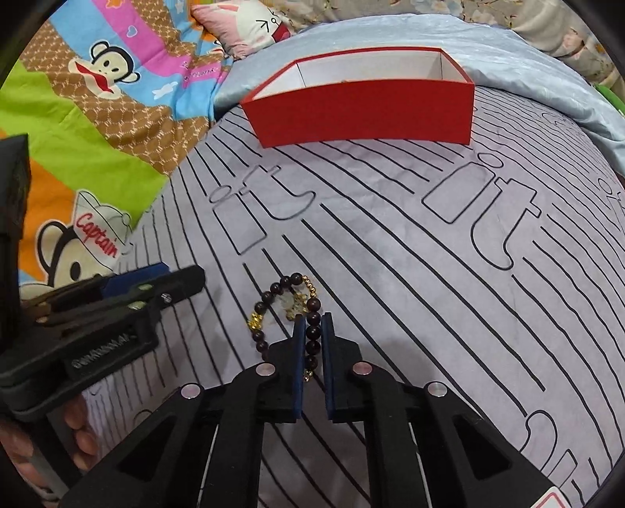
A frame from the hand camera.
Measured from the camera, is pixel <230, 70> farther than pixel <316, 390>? yes
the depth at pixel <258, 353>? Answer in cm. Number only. 14.1
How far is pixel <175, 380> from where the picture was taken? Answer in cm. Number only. 14.5
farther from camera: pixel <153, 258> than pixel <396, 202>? yes
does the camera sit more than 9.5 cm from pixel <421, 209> yes
